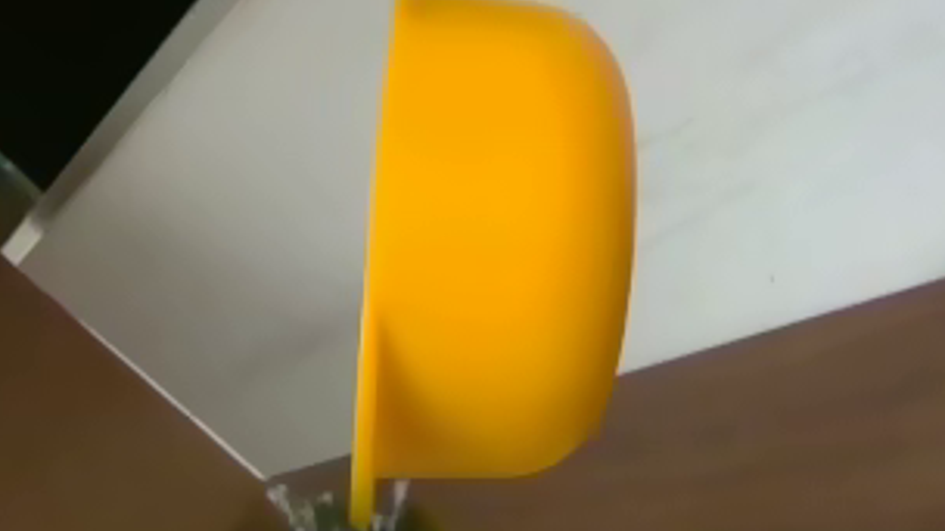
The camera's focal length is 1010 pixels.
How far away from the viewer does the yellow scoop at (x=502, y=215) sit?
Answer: roughly 10.4 centimeters
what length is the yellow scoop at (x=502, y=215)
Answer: roughly 5.5 centimeters
